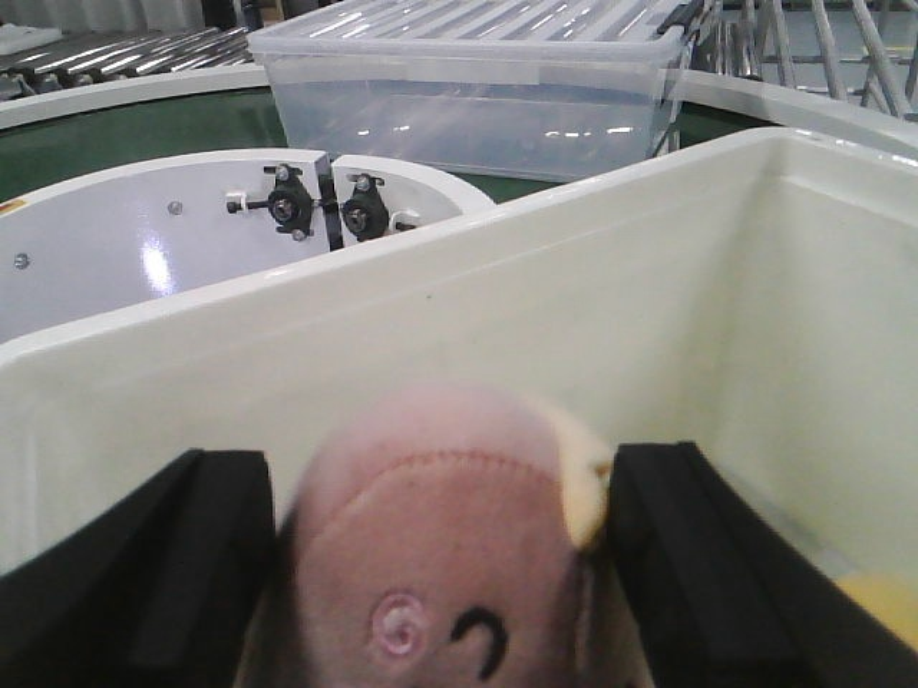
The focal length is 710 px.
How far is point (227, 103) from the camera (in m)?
1.313
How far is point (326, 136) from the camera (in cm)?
91.5
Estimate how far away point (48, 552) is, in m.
0.081
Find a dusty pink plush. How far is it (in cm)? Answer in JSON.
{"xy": [438, 579], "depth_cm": 9.5}
